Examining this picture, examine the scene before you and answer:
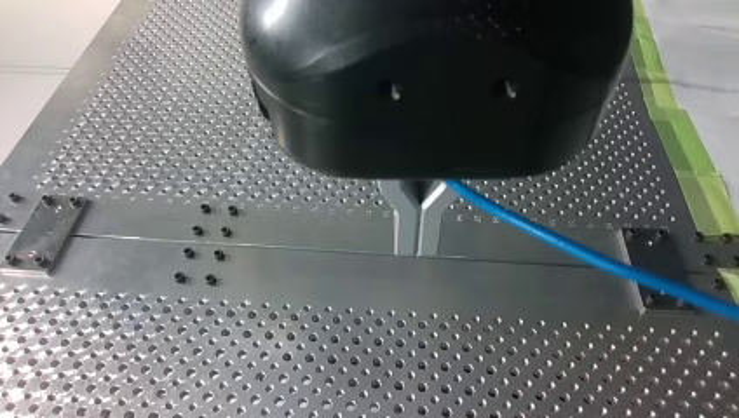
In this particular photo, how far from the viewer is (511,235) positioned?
0.56m

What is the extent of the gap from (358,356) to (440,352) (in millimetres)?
73

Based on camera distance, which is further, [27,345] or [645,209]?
[645,209]

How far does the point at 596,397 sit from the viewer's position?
45.1cm

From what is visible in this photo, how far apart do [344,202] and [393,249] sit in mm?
85

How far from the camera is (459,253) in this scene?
0.55 meters

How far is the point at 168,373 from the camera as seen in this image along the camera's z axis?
1.523 ft

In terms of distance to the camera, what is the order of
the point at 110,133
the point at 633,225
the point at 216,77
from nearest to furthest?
the point at 633,225 → the point at 110,133 → the point at 216,77

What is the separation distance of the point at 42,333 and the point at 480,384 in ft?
1.29

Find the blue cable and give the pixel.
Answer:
[569,248]

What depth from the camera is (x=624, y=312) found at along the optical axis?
0.50 meters

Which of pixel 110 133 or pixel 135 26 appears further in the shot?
pixel 135 26

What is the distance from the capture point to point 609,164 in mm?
631

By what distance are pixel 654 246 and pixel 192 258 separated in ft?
1.55

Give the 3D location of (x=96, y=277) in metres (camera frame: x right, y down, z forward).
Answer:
(-0.273, 0.051, 0.521)

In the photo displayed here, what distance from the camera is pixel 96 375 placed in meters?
0.46

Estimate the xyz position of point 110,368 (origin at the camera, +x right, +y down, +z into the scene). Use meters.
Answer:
(-0.230, 0.124, 0.462)

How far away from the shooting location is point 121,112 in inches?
26.79
